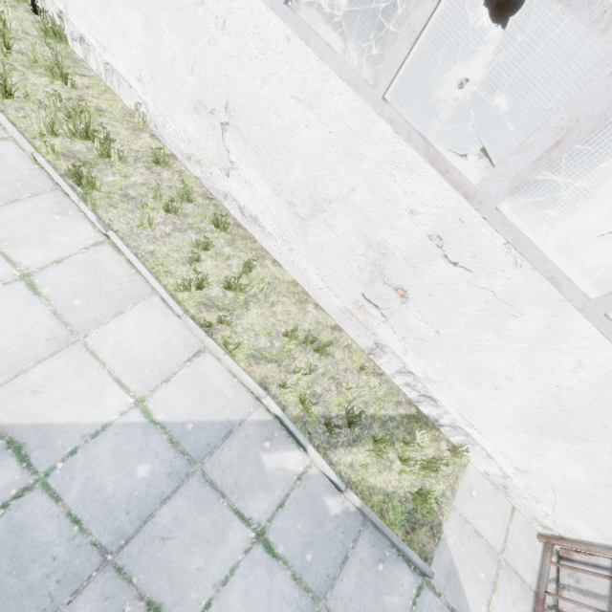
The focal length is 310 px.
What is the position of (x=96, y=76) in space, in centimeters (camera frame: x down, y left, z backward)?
(-394, 361, -527)

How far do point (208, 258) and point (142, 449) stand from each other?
8.63 ft

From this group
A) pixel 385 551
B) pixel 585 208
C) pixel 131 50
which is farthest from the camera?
pixel 585 208

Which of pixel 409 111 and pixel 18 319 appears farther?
pixel 409 111

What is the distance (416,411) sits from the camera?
4863 mm

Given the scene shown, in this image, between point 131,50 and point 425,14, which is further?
point 131,50

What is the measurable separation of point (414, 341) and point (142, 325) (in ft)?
11.6

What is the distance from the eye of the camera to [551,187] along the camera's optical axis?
1088 cm

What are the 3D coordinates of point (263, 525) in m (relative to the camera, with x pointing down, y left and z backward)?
(2.46, 0.48, -3.43)

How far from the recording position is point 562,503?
4133 millimetres

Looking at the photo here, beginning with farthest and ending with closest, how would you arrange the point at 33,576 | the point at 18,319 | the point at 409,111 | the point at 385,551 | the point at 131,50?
1. the point at 409,111
2. the point at 131,50
3. the point at 385,551
4. the point at 18,319
5. the point at 33,576

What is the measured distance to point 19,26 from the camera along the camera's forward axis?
5102 mm

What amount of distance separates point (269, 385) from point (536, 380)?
3135 mm

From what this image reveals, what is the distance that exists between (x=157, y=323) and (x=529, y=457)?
203 inches

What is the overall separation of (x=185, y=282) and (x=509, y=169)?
3.89 meters

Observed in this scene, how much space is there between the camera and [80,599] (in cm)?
268

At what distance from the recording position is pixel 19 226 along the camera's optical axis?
149 inches

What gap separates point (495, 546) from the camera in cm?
440

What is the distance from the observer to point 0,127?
423 centimetres

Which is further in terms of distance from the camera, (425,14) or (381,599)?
(381,599)

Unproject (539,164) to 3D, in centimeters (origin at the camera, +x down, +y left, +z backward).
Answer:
(-109, -180, -236)

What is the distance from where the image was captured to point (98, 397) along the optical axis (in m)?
3.35

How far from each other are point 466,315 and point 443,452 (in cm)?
254
